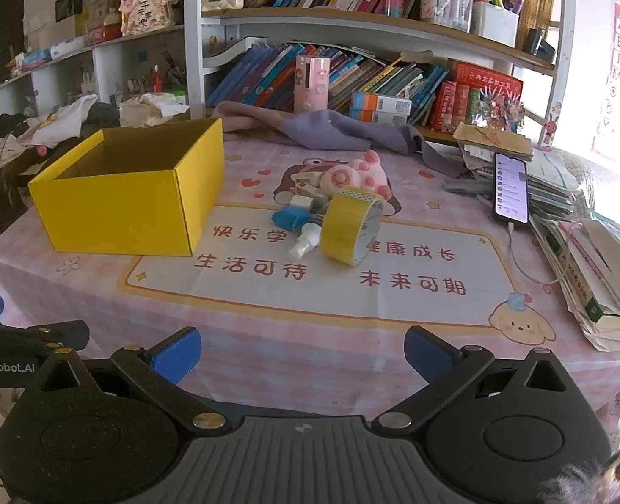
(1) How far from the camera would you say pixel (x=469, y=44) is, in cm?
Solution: Somewhere near 59.3 centimetres.
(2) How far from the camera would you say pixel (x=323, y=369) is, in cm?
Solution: Somewhere near 29.8 centimetres.
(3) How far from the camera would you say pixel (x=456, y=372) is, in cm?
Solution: Somewhere near 7.3 centimetres.
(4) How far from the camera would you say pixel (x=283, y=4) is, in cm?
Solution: Somewhere near 61.7 centimetres.
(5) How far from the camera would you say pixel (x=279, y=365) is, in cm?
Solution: Somewhere near 30.4 centimetres.
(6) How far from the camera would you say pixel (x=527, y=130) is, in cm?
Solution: Somewhere near 69.1 centimetres.
